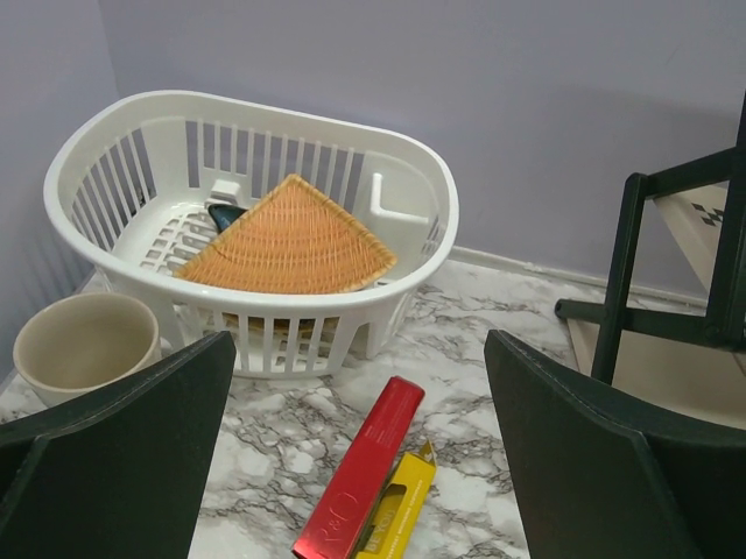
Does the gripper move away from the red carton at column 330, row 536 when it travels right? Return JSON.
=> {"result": true}
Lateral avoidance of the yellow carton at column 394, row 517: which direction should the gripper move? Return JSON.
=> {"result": "left"}
